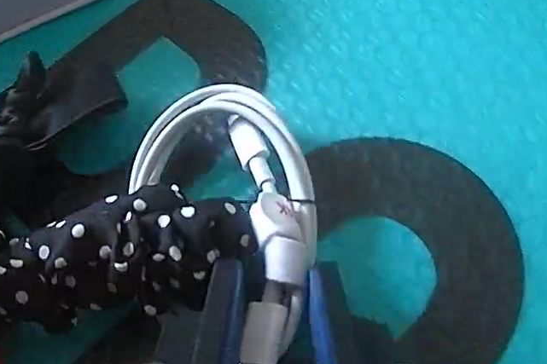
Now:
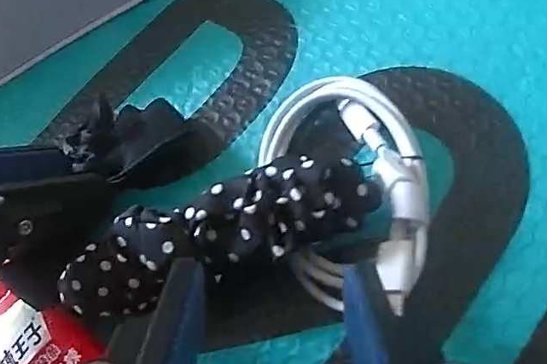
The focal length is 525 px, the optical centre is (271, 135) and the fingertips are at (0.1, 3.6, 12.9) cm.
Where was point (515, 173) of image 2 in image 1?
[508, 294]
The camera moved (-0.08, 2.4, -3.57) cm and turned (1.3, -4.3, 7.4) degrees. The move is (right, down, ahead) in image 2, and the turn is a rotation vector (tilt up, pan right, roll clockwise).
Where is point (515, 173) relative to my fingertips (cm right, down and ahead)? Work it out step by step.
Match in image 1: (508, 294)
Lens distortion: too large to triangulate
Depth by eye ≈ 15.4 cm
Right of the camera ≈ 7.8 cm
Down from the camera ≈ 1.2 cm
From the fingertips = (right, down, depth) - fingertips = (7.8, 1.2, 15.4) - (0.1, 3.6, 12.9) = (7.7, -2.4, 2.5) cm
Between the fingers? no
